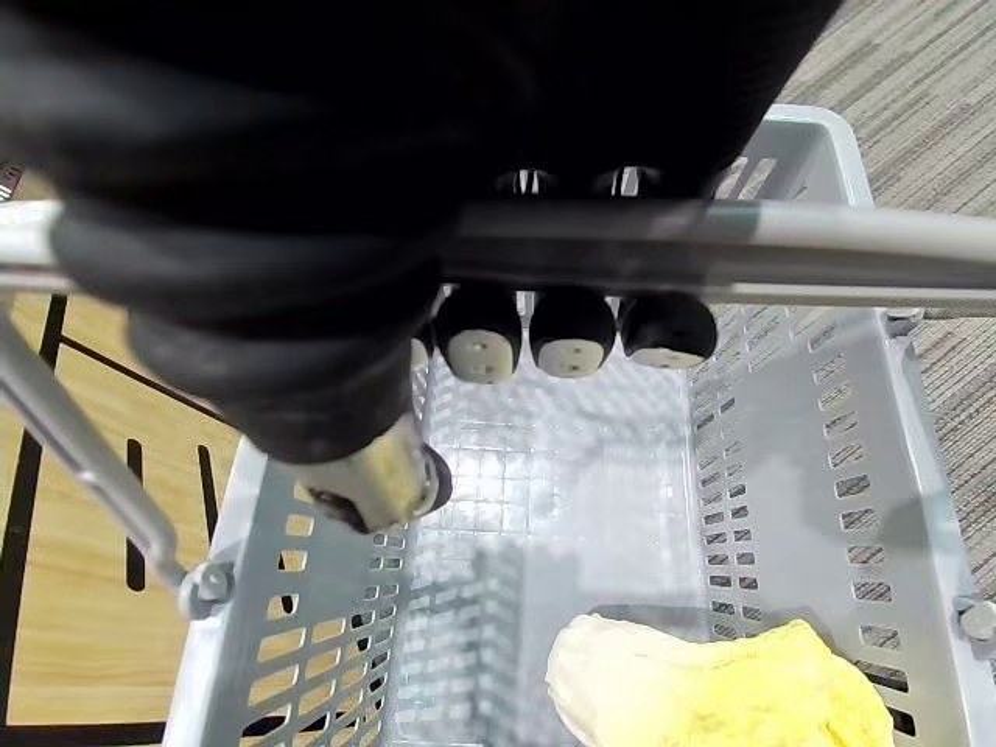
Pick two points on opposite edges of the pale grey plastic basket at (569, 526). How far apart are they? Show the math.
Actual size ≈ 26.1 cm
Edges: (217, 526), (956, 526)
Size in pixels = 956 − 217 = 739 px
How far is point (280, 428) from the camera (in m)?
0.069
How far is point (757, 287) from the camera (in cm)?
8.1
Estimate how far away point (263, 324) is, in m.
0.056
